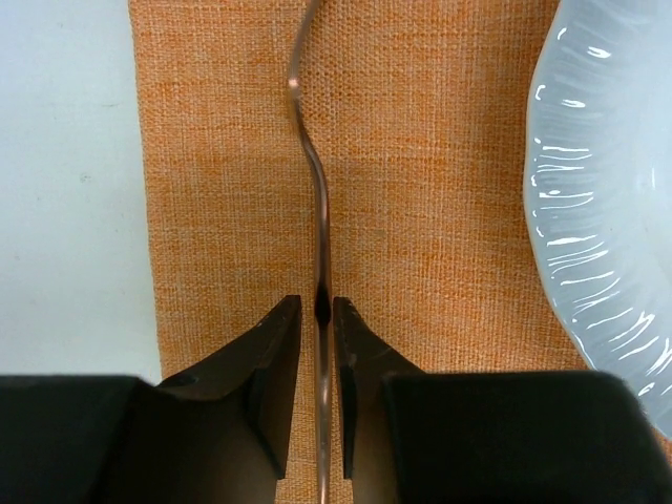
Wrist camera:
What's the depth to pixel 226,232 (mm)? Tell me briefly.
Its depth is about 160 mm.
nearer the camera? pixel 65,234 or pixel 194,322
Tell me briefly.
Pixel 194,322 sits closer.
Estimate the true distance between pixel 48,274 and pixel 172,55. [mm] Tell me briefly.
I'd say 130 mm.
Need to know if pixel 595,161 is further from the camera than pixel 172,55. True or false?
false
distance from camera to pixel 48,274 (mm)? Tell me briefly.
Pixel 48,274 sits about 204 mm away.
